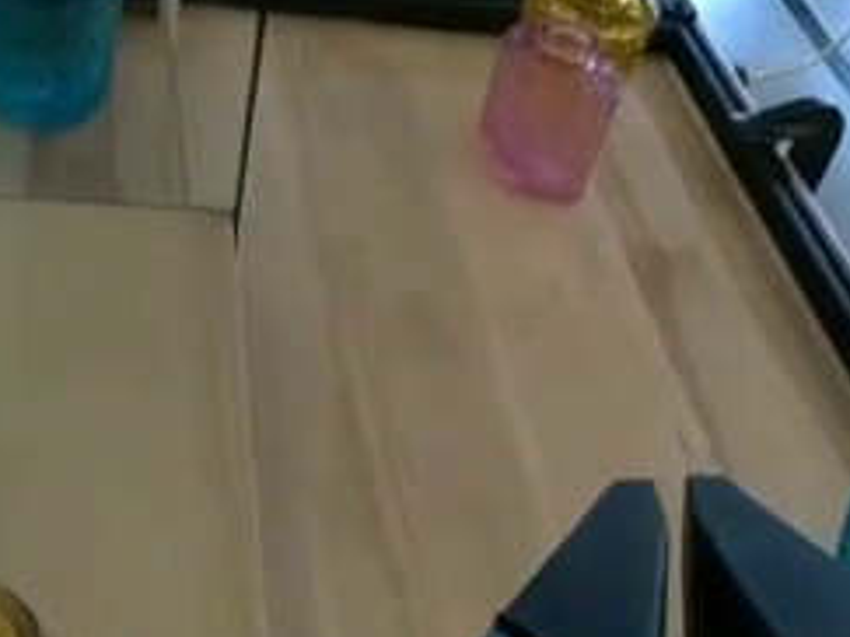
Prompt: For grasp planning: is the width of the pink vase less than 0.03 m?
1: No
2: Yes
Response: 1

Prompt: what sideways direction should the pink vase move in to be centred in the image horizontally?
1: right
2: left
Response: 2

